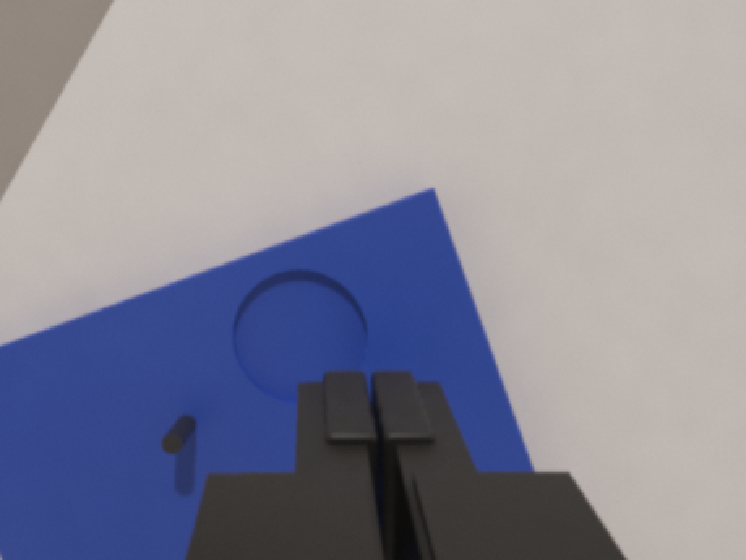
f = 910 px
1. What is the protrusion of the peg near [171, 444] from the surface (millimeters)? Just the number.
15
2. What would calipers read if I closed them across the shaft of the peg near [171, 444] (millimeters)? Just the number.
5
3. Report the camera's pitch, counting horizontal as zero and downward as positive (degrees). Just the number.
83
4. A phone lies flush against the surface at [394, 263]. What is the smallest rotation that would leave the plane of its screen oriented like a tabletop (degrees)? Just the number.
0
